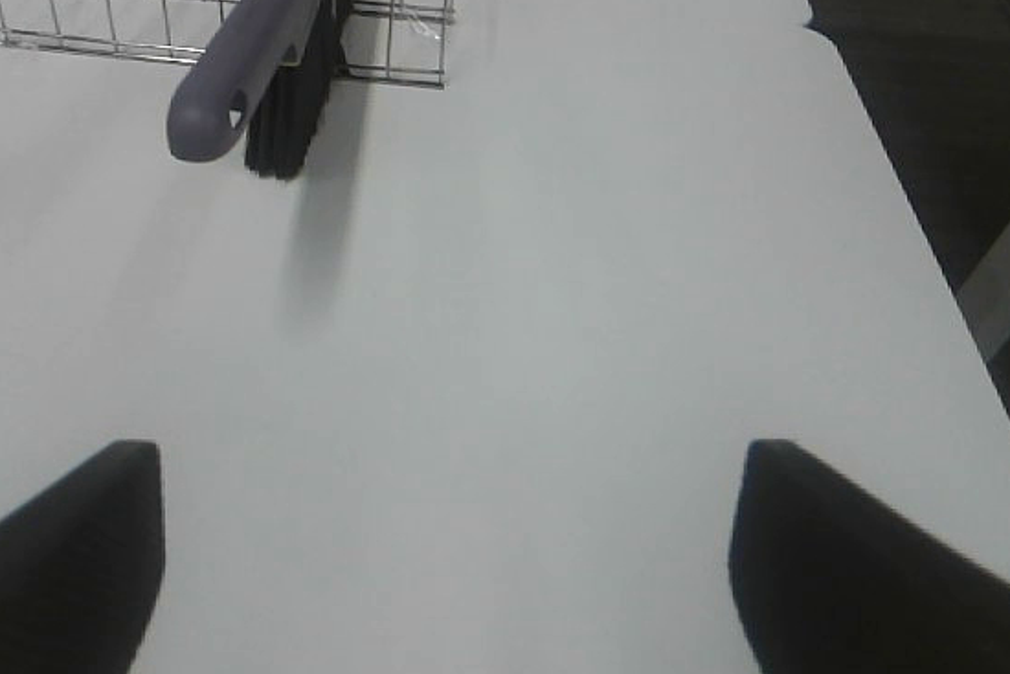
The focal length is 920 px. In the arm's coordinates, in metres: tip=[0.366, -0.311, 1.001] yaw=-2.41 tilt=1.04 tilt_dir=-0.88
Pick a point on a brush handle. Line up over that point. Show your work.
Brush handle: at (263, 32)
Spot straight below the gripper: below the image
Gap right in the image ≈ -0.070 m
Gap up in the image ≈ 0.310 m
Image right, in the arm's axes = (cos(yaw), sin(yaw)) = (cos(-2.41), sin(-2.41)) = (-0.744, -0.668)
Image up, in the arm's axes = (-sin(yaw), cos(yaw)) = (0.668, -0.744)
Move = gap right × image right + gap up × image up = -0.070 × (-0.744, -0.668) + 0.310 × (0.668, -0.744) = (0.259, -0.184) m
Goal = tip + move = (0.366, -0.311) + (0.259, -0.184) = (0.625, -0.495) m
Distance to move = √(0.259² + (-0.184)²) = 0.318 m
Lined up to begin with (within 0.02 m)? 0.318 ≥ 0.02, so no
